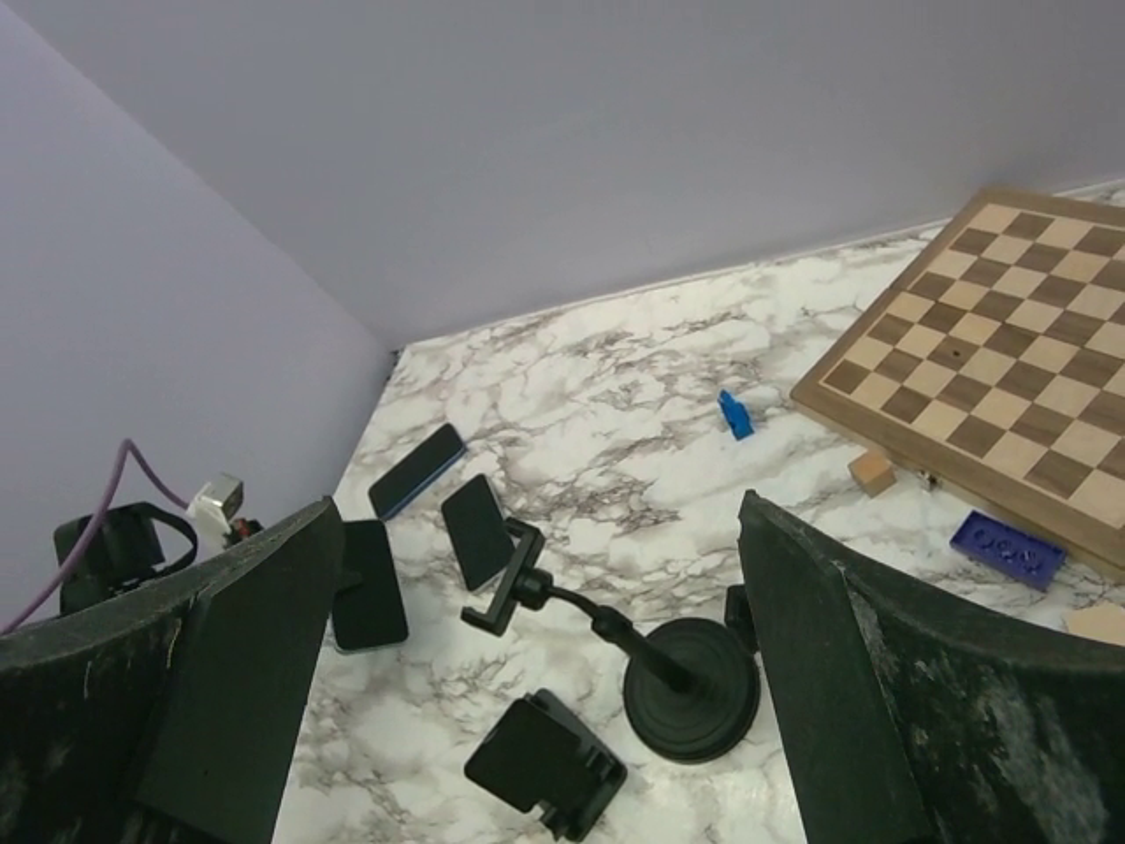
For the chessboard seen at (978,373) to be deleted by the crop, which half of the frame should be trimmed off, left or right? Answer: Right
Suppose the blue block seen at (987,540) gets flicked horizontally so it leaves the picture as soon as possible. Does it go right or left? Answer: Right
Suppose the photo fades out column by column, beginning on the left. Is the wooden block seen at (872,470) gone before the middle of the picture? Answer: No
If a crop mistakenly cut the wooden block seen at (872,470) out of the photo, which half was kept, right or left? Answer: Left
